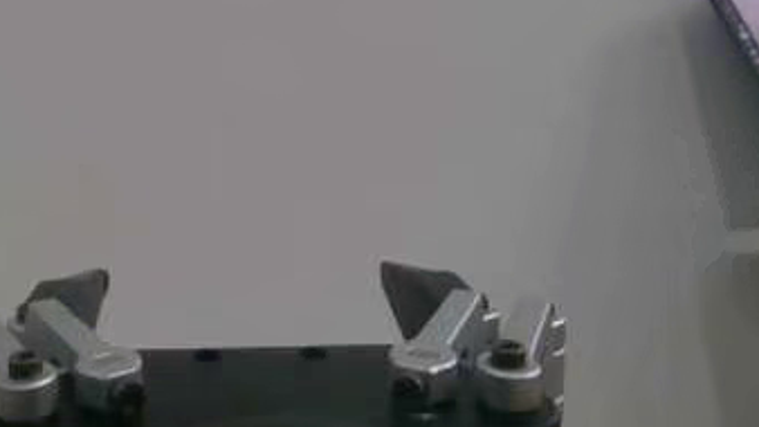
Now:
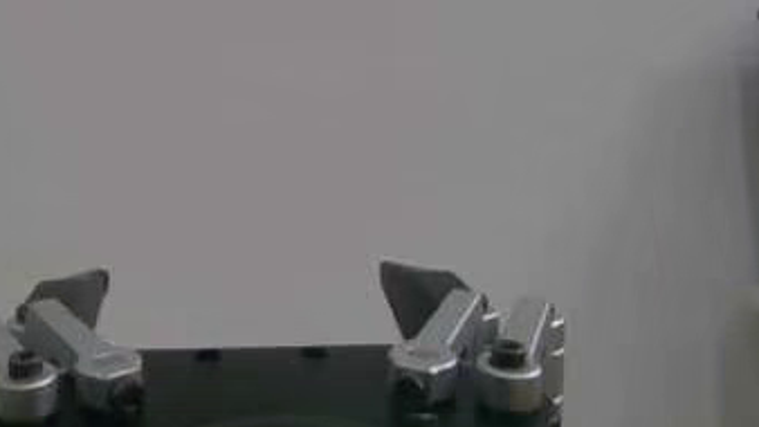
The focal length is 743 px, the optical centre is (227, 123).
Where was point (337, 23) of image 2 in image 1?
[274, 17]
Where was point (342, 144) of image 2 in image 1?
[292, 137]
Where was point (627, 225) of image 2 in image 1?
[590, 186]
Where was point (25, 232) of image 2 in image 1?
out of view
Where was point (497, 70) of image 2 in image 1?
[439, 46]
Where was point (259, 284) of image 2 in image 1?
[224, 288]
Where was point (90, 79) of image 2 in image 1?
[31, 100]
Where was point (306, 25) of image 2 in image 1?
[243, 22]
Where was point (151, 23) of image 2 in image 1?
[86, 37]
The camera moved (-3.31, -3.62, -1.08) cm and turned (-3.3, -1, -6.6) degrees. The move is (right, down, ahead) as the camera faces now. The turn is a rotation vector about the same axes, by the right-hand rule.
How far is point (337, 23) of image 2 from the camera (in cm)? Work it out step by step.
In image 1: (274, 17)
Lens distortion: small
Without the rotation = (274, 17) rotated by (3.3, 1, 6.6) degrees = (302, -20)
Parallax in y = -20 - 23 = -43 px
Pixels from centre = -20 - 123 = -143 px
Depth = (focal length * move down - pixels from centre * move ahead) / parallax = (743 * (-3.62) - (-143) * (-1.08)) / (-43) = (-2689.66 - 154.44) / (-43) = -2844.1 / (-43) = 66.1 cm
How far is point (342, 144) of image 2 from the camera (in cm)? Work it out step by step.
In image 1: (292, 137)
Lens distortion: small
Without the rotation = (292, 137) rotated by (3.3, 1, 6.6) degrees = (306, 102)
Parallax in y = 102 - 144 = -42 px
Pixels from centre = 102 - 123 = -21 px
Depth = (focal length * move down - pixels from centre * move ahead) / parallax = (743 * (-3.62) - (-21) * (-1.08)) / (-42) = (-2689.66 - 22.68) / (-42) = -2712.34 / (-42) = 64.6 cm
